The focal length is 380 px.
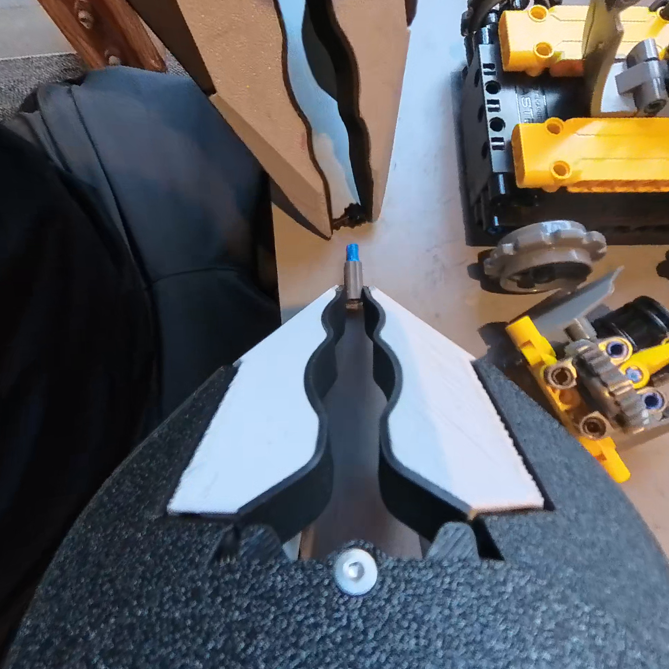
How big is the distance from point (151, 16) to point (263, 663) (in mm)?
135

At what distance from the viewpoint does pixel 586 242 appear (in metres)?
0.12

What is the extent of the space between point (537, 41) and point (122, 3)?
41.55 inches

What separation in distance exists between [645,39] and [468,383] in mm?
137

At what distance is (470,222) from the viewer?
0.527ft

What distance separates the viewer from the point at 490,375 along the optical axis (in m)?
0.09

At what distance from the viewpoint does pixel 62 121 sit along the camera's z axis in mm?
303

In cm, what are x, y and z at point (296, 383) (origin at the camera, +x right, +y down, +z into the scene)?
(-0.8, 1.2, 9.1)

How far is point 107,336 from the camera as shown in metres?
0.21

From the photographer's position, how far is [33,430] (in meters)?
0.17

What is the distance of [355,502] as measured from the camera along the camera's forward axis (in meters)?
0.14

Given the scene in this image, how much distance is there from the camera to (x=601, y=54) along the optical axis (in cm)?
10.7

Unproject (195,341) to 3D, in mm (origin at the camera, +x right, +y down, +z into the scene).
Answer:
(-91, 5, 259)

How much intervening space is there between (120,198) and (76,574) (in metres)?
0.29

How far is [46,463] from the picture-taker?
184 mm

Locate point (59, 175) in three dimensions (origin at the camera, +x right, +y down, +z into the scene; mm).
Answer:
(-168, -98, 244)

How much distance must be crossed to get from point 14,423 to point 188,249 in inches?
6.12
